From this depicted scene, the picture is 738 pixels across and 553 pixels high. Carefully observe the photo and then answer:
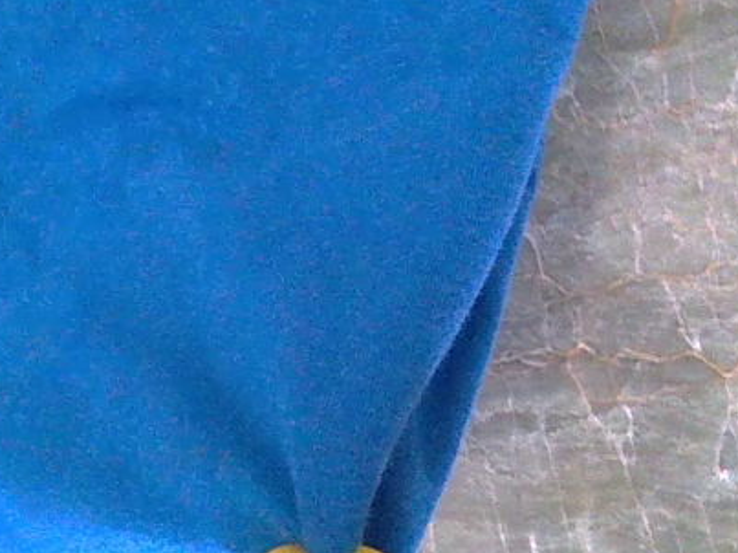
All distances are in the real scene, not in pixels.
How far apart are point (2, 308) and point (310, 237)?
0.093 metres

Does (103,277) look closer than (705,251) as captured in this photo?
No

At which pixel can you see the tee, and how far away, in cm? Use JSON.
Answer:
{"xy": [198, 246], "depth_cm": 19.2}

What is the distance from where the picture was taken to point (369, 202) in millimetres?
181

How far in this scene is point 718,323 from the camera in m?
0.173

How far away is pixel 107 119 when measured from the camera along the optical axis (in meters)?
0.214

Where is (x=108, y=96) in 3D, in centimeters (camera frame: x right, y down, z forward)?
(-7.9, -5.5, 21.5)

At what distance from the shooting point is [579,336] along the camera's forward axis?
184 mm

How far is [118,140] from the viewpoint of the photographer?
8.33 inches

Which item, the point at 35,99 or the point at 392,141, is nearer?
the point at 392,141

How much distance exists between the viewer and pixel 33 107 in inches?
8.79

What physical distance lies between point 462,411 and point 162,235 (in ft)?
0.309

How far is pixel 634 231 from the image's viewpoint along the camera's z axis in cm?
18.2

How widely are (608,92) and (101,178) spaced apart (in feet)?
0.468

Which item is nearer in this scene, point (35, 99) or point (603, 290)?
point (603, 290)

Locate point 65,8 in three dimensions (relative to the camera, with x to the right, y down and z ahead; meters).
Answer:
(-0.095, -0.084, 0.222)

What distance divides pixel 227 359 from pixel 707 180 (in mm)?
124

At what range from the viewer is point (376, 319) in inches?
6.38
